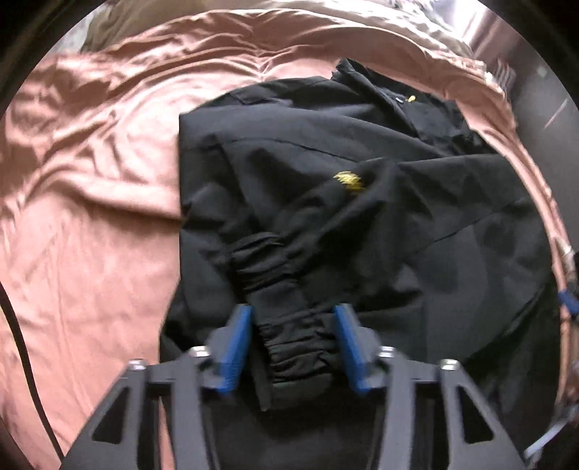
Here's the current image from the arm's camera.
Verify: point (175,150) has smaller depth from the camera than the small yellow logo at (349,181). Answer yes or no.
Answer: no
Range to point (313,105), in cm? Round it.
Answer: 21cm, roughly.
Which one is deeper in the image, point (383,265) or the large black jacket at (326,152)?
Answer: That would be the large black jacket at (326,152).
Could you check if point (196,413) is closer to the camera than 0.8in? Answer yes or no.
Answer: no
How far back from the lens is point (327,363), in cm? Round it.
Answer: It's 10cm away.
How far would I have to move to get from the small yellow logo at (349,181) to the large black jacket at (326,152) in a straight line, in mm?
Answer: Close to 37mm.
